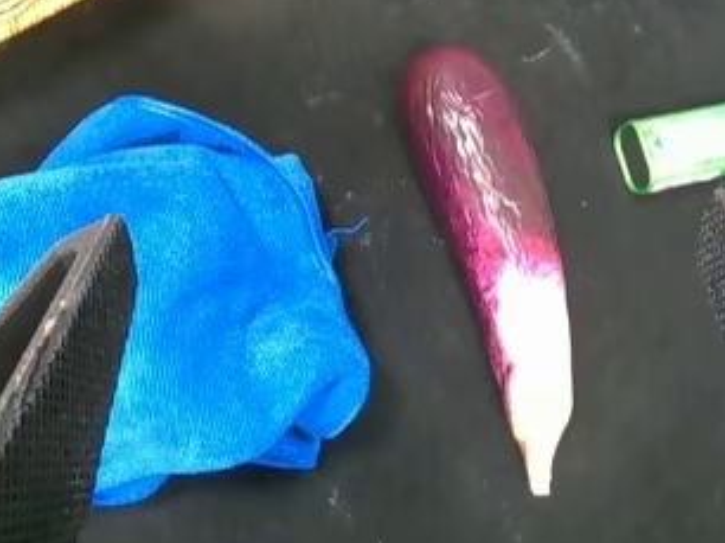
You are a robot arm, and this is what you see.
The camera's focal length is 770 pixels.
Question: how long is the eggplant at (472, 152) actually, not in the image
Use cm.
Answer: About 15.0 cm, I think.

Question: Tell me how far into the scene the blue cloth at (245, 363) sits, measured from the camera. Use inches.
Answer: Approximately 9.4 in.

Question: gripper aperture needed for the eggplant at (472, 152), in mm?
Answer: About 35 mm.

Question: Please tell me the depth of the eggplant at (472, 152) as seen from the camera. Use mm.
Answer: Close to 282 mm.

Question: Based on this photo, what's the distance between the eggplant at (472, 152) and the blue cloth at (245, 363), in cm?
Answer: roughly 11.4 cm

